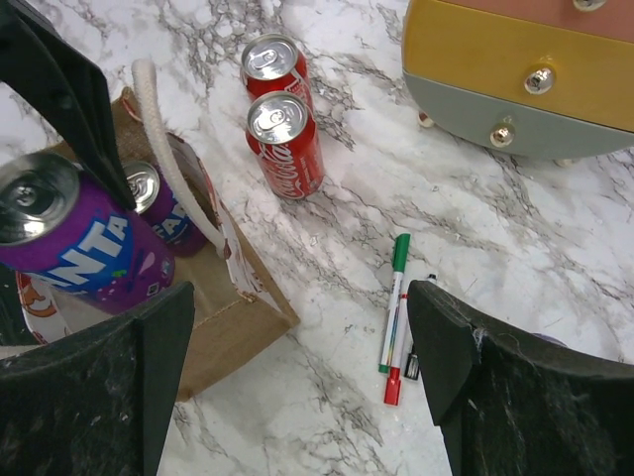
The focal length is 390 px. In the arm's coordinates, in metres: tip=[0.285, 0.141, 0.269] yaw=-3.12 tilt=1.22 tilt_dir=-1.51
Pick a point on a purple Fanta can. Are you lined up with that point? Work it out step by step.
Purple Fanta can: at (66, 235)
Going straight down, the gripper lands at: (334, 341)
Gap right in the picture ≈ -0.118 m
Gap up in the picture ≈ 0.034 m
Picture right, in the arm's axes = (cos(yaw), sin(yaw)) = (cos(-3.12), sin(-3.12)) = (-1.000, -0.022)
Picture up, in the arm's axes = (-sin(yaw), cos(yaw)) = (0.022, -1.000)
Move = gap right × picture right + gap up × picture up = -0.118 × (-1.000, -0.022) + 0.034 × (0.022, -1.000) = (0.119, -0.031) m
New position = tip + move = (0.285, 0.141) + (0.119, -0.031) = (0.404, 0.110) m
Distance to move = √(0.119² + (-0.031)²) = 0.123 m
Lined up (within 0.02 m)? 0.123 ≥ 0.02, so no
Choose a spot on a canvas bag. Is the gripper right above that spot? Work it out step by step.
Canvas bag: at (243, 309)
Going straight down, the gripper lands at: (334, 341)
Gap right in the picture ≈ -0.056 m
Gap up in the picture ≈ 0.012 m
Picture right, in the arm's axes = (cos(yaw), sin(yaw)) = (cos(-3.12), sin(-3.12)) = (-1.000, -0.022)
Picture up, in the arm's axes = (-sin(yaw), cos(yaw)) = (0.022, -1.000)
Move = gap right × picture right + gap up × picture up = -0.056 × (-1.000, -0.022) + 0.012 × (0.022, -1.000) = (0.056, -0.011) m
New position = tip + move = (0.285, 0.141) + (0.056, -0.011) = (0.341, 0.130) m
Distance to move = √(0.056² + (-0.011)²) = 0.057 m
Lined up (within 0.02 m)? 0.057 ≥ 0.02, so no
